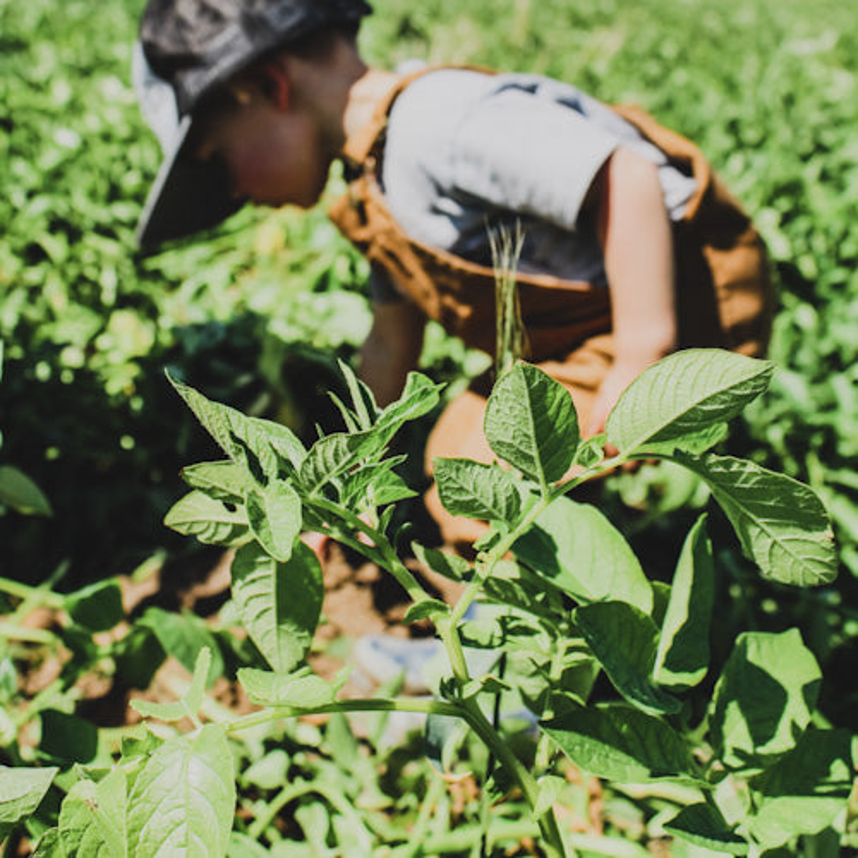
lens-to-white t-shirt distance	1073 mm
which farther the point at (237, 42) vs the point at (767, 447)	The point at (767, 447)
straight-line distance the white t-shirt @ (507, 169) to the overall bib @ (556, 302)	165 mm
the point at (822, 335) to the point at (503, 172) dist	545 mm
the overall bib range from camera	1189 mm
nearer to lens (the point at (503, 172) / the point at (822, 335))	The point at (503, 172)
